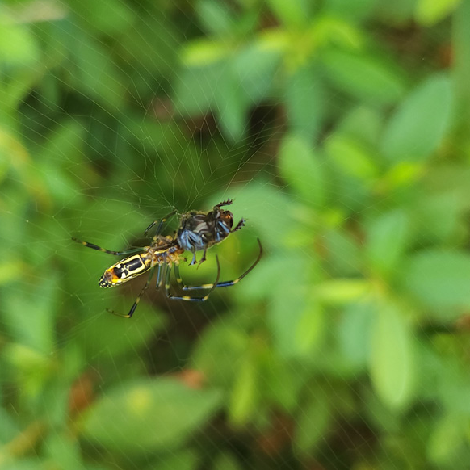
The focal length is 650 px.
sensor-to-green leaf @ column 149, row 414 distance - 20.7 centimeters
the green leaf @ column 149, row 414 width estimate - 2.2 centimeters
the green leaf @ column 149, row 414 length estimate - 4.4 centimeters
